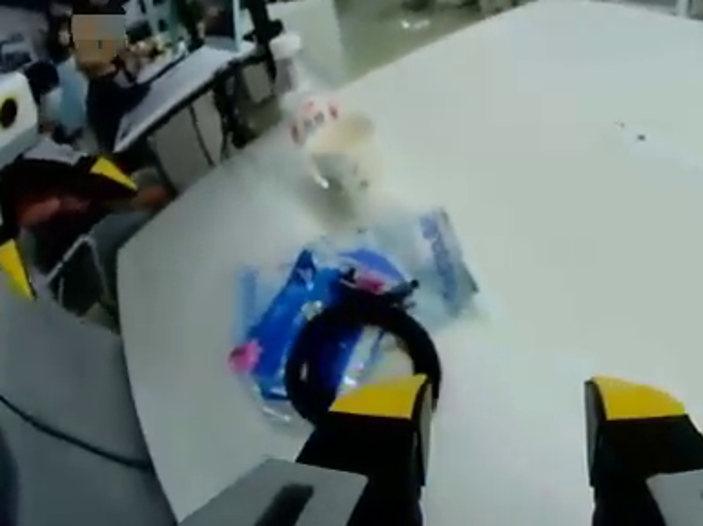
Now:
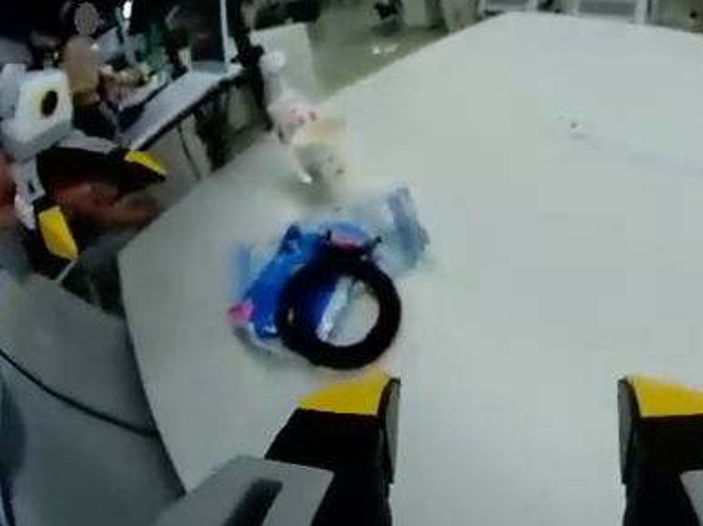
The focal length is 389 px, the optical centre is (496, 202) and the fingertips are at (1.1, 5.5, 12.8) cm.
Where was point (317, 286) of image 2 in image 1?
[337, 338]
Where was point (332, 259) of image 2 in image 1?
[355, 305]
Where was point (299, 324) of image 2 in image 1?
[315, 384]
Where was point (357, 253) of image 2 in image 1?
[387, 300]
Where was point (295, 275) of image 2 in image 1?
[311, 321]
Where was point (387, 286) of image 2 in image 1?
[422, 341]
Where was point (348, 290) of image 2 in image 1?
[375, 344]
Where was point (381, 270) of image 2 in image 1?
[415, 319]
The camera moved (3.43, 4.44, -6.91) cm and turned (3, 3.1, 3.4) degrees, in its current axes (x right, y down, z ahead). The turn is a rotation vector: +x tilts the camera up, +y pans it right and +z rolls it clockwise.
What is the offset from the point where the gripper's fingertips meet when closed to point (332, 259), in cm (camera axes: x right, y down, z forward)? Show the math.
Same point in image 1: (355, 305)
Lens distortion: small
With the camera's turn undone = (355, 305) rotated by (-3, -3.1, -3.4) degrees = (335, 339)
Shift in y = 339 − 259 = 80 px
Pixels from centre = 339 − 202 = 137 px
Depth = (focal length × move down − pixels from centre × move ahead) / shift = (389 × 4.44 − 137 × (-6.91)) / 80 = (1727.16 − (-946.67)) / 80 = 2673.83 / 80 = 33.4 cm
Right of the camera ≈ -15.3 cm
Down from the camera ≈ 5.3 cm
Offset = (right, down, depth) − fingertips = (-15.3, 5.3, 33.4) − (1.1, 5.5, 12.8) = (-16.4, -0.2, 20.6) cm
Between the fingers? no
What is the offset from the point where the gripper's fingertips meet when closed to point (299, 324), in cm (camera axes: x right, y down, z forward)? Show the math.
Same point in image 1: (315, 384)
Lens distortion: too large to triangulate
Depth by eye ≈ 27.6 cm
Right of the camera ≈ -16.1 cm
Down from the camera ≈ 10.0 cm
Offset = (right, down, depth) − fingertips = (-16.1, 10.0, 27.6) − (1.1, 5.5, 12.8) = (-17.2, 4.5, 14.8) cm
Between the fingers? no
